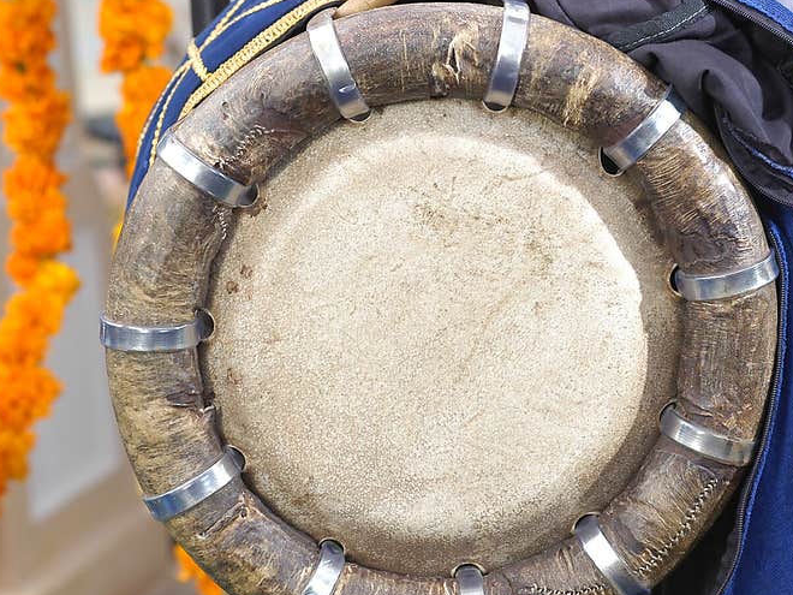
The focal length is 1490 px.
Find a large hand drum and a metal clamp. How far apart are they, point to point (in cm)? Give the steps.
Large hand drum: at (439, 334), depth ≈ 82.2 cm
Metal clamp: at (335, 67), depth ≈ 77.5 cm
Gap across the image ≈ 14.7 cm
Depth gap = 82.2 - 77.5 = 4.7 cm
Distance = √(gap across the image² + depth gap²) = √(14.7² + 4.7²) = 15.4 cm
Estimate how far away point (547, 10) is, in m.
0.81
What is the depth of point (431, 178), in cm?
80.5
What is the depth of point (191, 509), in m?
0.81
